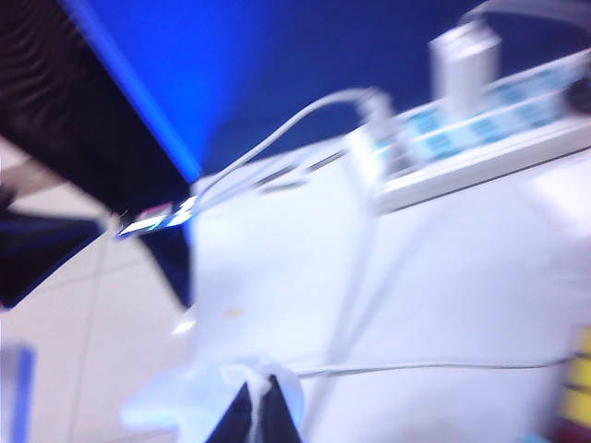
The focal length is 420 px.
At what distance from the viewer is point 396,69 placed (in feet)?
1.384

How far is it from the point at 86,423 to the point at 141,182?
2.598ft

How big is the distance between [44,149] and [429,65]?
462 millimetres

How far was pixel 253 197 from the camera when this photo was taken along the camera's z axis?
0.463 metres

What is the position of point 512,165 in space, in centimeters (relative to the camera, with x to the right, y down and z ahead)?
(18.7, -4.8, 37.3)

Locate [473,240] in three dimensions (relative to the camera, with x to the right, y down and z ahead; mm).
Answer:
(145, 17, 353)

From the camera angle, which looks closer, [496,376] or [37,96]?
[496,376]

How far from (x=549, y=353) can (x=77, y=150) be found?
0.554 metres

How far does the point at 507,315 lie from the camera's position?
307 mm

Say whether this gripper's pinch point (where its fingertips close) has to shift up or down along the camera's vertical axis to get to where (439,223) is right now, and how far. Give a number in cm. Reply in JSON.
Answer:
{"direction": "up", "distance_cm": 3.4}

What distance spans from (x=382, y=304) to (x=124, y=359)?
1.020 metres

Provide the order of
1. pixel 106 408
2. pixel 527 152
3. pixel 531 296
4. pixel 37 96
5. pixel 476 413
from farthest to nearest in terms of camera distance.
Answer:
pixel 106 408 > pixel 37 96 > pixel 527 152 > pixel 531 296 > pixel 476 413

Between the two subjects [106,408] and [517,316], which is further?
[106,408]

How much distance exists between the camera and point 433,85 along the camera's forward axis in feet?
1.442

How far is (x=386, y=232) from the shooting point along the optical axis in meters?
0.382

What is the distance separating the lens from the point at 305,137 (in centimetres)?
46.8

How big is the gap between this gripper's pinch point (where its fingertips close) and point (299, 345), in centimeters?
24.9

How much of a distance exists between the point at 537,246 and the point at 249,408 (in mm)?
320

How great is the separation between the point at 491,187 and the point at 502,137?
44 millimetres

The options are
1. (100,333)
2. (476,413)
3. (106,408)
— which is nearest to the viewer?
(476,413)

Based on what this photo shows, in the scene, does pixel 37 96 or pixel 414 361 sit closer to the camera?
pixel 414 361

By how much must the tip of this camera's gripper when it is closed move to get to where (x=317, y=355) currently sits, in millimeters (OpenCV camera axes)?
(22, 68, 231)

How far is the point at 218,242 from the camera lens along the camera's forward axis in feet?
1.419

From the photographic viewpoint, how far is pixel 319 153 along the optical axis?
1.568 feet

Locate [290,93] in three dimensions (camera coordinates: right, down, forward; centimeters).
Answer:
(-1.1, -12.9, 42.7)

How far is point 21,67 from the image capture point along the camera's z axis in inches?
18.61

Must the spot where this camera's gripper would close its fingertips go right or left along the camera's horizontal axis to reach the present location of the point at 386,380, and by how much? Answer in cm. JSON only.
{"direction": "right", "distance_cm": 7.0}
